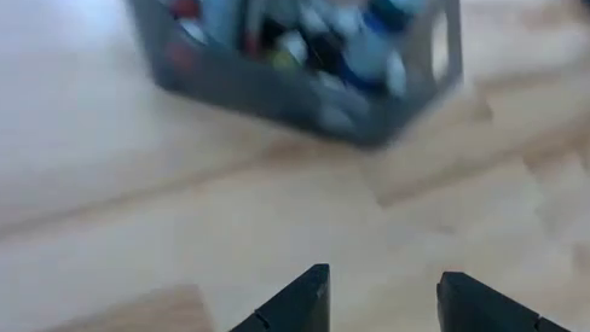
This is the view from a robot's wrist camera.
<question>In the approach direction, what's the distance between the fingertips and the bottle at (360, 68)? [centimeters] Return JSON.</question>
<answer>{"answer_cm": 19.6}</answer>
